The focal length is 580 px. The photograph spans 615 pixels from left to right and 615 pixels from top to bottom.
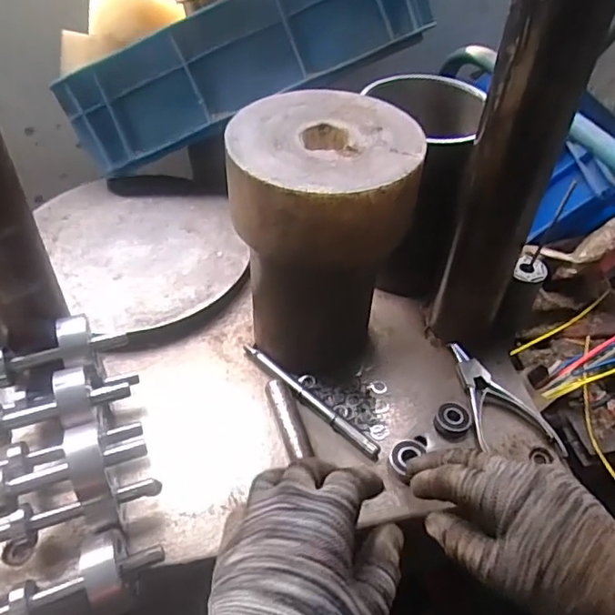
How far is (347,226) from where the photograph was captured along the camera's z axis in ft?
1.303

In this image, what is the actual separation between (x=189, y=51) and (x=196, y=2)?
0.284 feet

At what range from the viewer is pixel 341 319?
528 millimetres

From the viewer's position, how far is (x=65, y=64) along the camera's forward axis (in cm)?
75.9

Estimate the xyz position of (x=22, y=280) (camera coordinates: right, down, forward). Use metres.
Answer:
(-0.215, -0.020, 0.435)

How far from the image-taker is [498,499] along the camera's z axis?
1.206 ft

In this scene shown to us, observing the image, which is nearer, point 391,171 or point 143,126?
point 391,171

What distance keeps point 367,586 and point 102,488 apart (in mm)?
177

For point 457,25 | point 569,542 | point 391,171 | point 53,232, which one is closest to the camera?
point 569,542

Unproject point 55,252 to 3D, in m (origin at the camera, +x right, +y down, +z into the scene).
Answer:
(-0.273, -0.059, 0.622)

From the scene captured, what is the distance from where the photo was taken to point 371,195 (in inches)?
15.20

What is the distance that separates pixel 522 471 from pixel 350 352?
0.216 m

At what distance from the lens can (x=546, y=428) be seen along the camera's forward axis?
19.79 inches

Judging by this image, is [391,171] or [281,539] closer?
[281,539]

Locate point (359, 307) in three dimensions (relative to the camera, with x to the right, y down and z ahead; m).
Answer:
(0.049, 0.000, 0.537)

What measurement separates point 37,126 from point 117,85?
0.373 m

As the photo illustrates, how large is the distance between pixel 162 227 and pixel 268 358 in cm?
22.2

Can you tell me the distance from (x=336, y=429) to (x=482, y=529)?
0.503 ft

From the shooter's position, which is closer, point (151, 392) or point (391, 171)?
point (391, 171)

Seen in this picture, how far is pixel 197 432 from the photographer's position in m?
0.508

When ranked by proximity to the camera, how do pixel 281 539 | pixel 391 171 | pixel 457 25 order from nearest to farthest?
pixel 281 539 → pixel 391 171 → pixel 457 25

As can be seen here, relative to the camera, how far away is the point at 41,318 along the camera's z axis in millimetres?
467

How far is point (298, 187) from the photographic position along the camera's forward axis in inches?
14.99
